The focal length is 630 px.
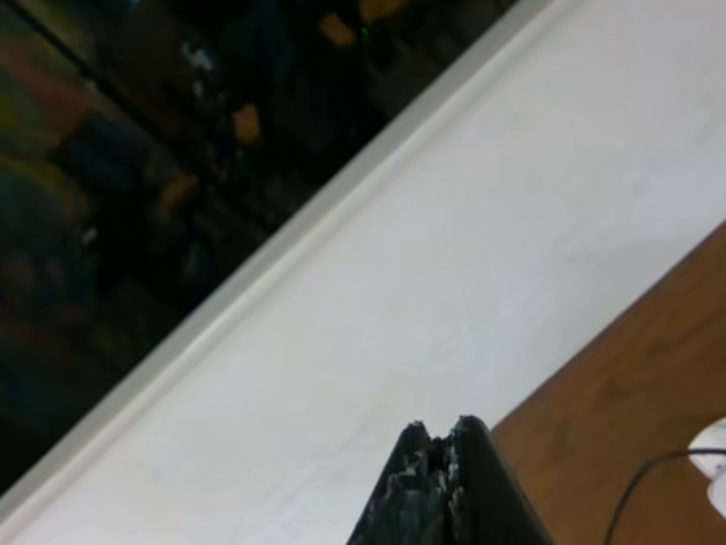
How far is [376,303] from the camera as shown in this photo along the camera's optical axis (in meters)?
0.689

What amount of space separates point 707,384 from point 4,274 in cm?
167.2

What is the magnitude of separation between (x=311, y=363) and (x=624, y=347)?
37.6cm

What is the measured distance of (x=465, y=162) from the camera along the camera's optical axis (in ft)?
2.091

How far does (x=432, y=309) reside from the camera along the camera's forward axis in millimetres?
709

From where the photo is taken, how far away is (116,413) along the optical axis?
689 mm

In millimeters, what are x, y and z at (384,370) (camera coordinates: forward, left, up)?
(731, -27, -113)

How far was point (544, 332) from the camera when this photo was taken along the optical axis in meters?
0.757

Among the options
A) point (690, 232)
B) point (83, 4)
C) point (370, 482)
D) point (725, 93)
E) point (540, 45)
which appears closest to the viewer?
point (540, 45)

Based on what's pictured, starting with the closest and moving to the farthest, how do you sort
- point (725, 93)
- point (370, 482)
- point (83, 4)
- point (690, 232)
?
point (725, 93) → point (690, 232) → point (370, 482) → point (83, 4)

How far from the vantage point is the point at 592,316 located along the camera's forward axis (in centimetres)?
76.4

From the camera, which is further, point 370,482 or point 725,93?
point 370,482

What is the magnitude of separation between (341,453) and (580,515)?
28.5 cm

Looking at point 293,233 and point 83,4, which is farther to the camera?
point 83,4

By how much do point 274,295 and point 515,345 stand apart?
30.1 centimetres

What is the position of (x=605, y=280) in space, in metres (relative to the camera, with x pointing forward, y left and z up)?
(0.743, -0.299, -0.010)

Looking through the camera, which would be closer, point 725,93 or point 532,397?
point 725,93

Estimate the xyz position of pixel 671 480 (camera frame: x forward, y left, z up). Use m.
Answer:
(0.606, -0.309, -0.209)

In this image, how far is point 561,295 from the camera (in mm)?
739

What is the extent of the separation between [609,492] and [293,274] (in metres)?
0.402

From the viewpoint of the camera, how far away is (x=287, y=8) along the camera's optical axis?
1507 mm

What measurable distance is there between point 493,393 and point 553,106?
362 mm

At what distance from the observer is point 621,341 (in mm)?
746
